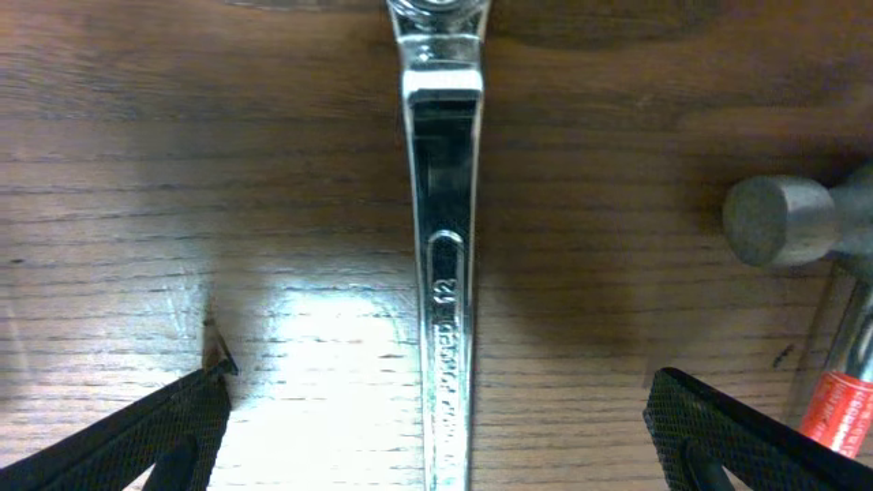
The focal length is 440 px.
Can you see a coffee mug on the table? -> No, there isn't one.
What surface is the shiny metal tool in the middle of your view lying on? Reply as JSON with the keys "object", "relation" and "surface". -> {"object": "shiny metal tool", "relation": "on", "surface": "dark wooden tabletop"}
Looking at this photo, what's the depth of the hammer located at (783, 224)? -> 7.3 centimeters
Gripper-to-hammer located at (783, 224) alignment offset, please. -> right: 5.8 centimeters and up: 4.4 centimeters
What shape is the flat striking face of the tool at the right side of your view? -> Round
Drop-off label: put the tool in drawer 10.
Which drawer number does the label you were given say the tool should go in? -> The label says the tool should go in drawer 10.
side-to-side offset of the steel wrench located at (444, 205) from fingertips -> right: 0.2 centimeters
